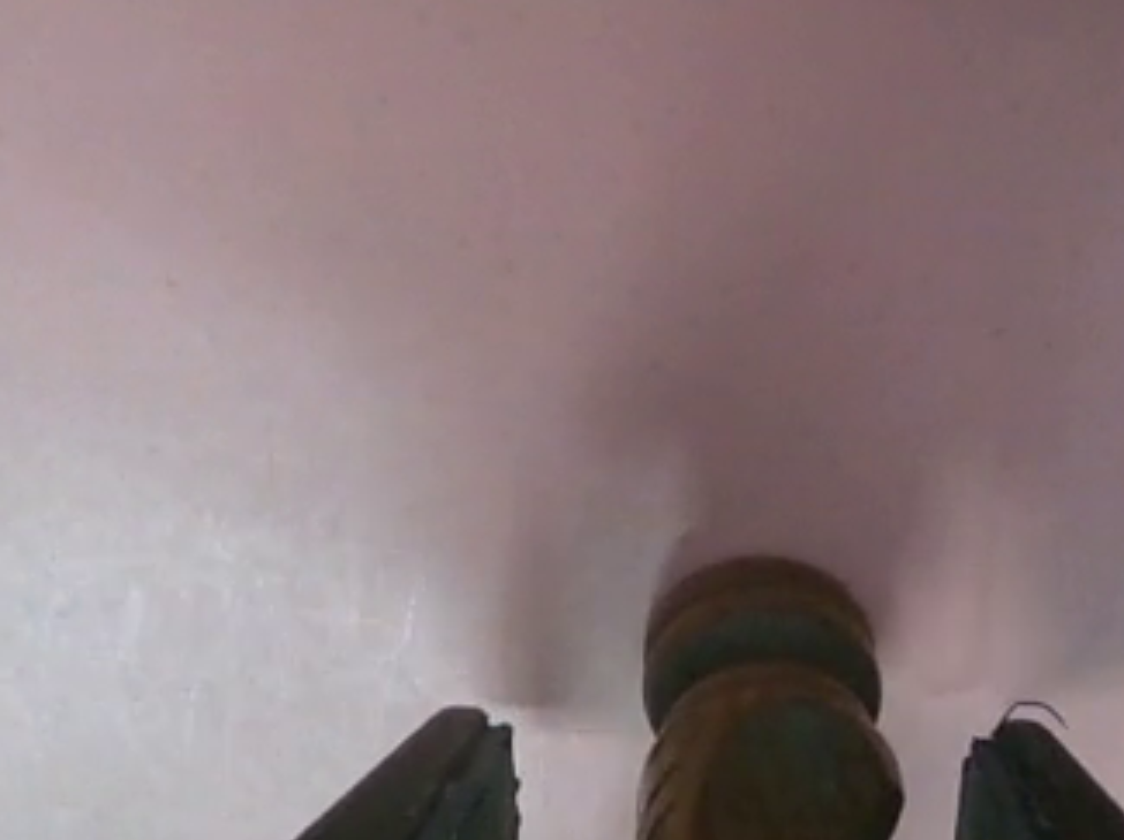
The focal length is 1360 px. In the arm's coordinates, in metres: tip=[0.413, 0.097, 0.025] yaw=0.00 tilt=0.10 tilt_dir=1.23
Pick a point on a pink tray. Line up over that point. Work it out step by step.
Pink tray: at (285, 202)
Where the gripper would land: (750, 792)
Gap right in the picture ≈ -0.030 m
Gap up in the picture ≈ 0.041 m
Picture right, in the arm's axes = (cos(yaw), sin(yaw)) = (cos(0.00), sin(0.00)) = (1.000, 0.000)
Picture up, in the arm's axes = (-sin(yaw), cos(yaw)) = (0.000, 1.000)
Move = gap right × picture right + gap up × picture up = -0.030 × (1.000, 0.000) + 0.041 × (0.000, 1.000) = (-0.030, 0.041) m
Target = tip + move = (0.413, 0.097) + (-0.030, 0.041) = (0.383, 0.138) m
Length of the move = √((-0.030)² + 0.041²) = 0.051 m
Already lined up (within 0.02 m)? 0.051 ≥ 0.02, so no
